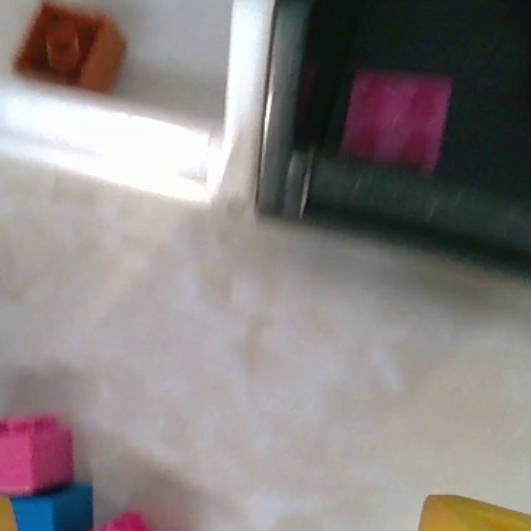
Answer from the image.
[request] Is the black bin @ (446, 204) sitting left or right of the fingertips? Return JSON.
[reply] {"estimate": "right"}
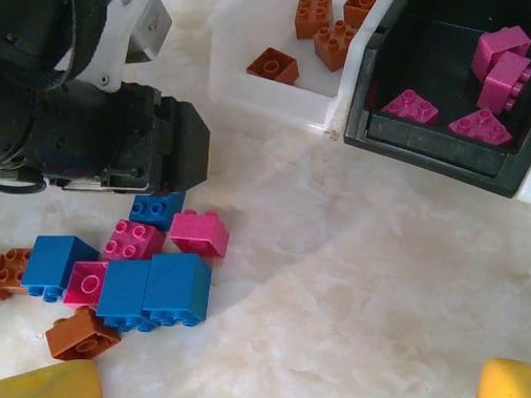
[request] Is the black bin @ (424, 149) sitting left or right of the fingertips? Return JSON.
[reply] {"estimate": "right"}
